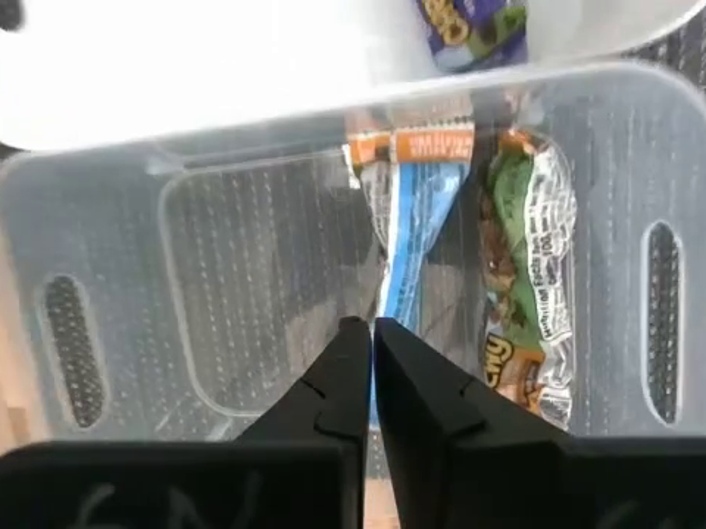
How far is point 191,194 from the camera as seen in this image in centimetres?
21.1

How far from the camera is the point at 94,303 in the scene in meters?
0.233

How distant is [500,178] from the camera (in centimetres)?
16.4

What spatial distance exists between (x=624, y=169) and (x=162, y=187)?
190 millimetres

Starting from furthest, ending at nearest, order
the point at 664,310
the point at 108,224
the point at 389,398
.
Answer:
the point at 108,224 → the point at 664,310 → the point at 389,398

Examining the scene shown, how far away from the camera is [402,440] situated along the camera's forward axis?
8.2cm

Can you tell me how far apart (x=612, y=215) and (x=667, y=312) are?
4.5 cm

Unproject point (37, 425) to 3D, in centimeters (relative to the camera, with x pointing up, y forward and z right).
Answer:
(-9.0, 25.8, -17.6)

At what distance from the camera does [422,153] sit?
0.532 ft

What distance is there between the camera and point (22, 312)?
242 millimetres

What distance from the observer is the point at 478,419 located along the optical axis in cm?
6.4

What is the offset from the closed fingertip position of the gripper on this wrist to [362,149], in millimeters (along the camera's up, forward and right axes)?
(58, 58, -3)

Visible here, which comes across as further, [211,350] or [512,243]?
[211,350]

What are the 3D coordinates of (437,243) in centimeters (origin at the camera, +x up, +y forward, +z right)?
(0.9, 19.7, 3.4)

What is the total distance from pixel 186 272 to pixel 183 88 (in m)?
0.081

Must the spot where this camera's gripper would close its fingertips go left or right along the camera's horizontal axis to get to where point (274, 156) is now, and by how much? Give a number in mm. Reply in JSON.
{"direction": "left", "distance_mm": 40}

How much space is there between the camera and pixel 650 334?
0.639 ft

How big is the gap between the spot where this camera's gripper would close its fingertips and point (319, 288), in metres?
0.104

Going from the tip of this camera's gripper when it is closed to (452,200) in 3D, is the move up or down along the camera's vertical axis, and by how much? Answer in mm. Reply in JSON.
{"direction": "up", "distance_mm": 40}

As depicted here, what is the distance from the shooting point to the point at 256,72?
19.3 centimetres

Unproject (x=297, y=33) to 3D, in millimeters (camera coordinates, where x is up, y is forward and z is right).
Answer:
(91, 187, -22)

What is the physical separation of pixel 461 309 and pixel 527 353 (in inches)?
1.35

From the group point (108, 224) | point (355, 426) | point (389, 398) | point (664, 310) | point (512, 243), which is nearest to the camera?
point (355, 426)

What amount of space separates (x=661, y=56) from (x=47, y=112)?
0.211 metres

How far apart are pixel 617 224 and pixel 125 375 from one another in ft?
0.771

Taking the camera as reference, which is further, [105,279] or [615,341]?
[105,279]
